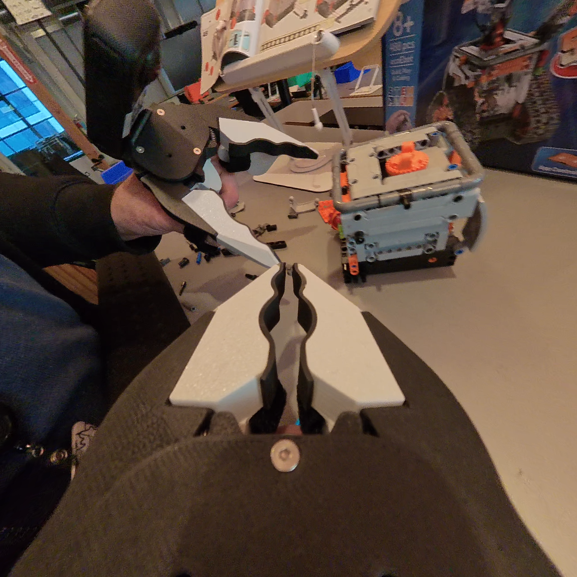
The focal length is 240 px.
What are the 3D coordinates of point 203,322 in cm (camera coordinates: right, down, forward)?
(-3.1, 1.2, 8.9)

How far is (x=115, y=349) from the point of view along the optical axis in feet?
0.90

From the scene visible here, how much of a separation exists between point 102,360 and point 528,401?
14.74 inches

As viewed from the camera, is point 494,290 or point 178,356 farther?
point 494,290

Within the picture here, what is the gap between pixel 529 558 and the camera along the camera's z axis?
1.59 inches

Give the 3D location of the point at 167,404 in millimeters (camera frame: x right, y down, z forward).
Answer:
(-31, 30, 63)

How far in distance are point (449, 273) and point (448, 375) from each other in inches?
4.02

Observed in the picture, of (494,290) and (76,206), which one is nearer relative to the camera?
(494,290)

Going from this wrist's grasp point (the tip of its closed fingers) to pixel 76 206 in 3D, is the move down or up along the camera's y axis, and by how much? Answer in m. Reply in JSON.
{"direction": "up", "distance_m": 0.070}

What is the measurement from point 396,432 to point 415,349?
0.524 feet

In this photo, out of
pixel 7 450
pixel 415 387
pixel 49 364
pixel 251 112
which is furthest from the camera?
pixel 251 112

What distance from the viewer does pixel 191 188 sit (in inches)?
8.30

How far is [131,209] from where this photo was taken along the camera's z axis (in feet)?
0.79

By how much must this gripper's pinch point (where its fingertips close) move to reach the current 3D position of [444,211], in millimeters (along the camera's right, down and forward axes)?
(110, -40, 19)

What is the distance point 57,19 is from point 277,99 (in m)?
4.94

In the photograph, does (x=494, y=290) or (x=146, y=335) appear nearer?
(x=494, y=290)

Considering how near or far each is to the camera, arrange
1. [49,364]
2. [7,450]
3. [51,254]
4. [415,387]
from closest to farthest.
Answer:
[415,387] → [7,450] → [49,364] → [51,254]

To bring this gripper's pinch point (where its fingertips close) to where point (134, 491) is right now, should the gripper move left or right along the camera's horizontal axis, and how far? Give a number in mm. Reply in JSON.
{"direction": "left", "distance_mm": 29}

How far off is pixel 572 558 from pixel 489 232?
240 millimetres

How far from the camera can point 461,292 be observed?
0.22 meters

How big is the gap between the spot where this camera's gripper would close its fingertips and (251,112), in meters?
3.10

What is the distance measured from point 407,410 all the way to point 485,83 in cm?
37.9

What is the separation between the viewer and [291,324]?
0.813 feet

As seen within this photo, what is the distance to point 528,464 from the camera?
137 millimetres

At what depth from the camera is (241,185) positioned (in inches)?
20.72

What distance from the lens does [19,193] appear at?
0.26 metres

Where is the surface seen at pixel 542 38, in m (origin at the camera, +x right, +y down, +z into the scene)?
(0.229, -0.225, 0.218)
